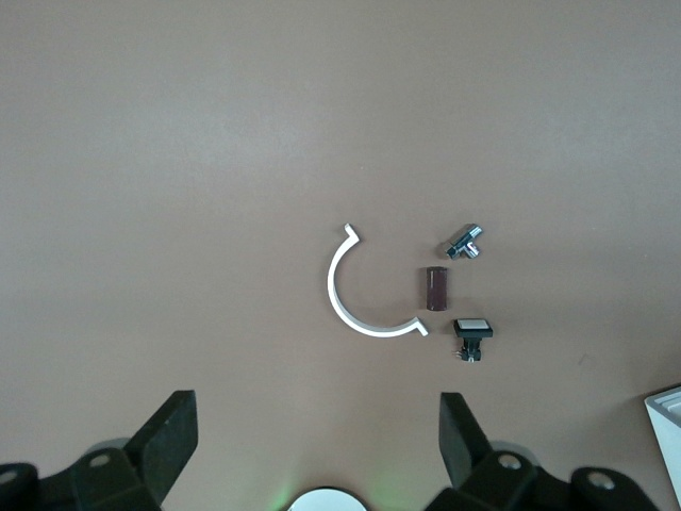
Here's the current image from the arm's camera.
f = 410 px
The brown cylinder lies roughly 17.7 inches from the fingertips.
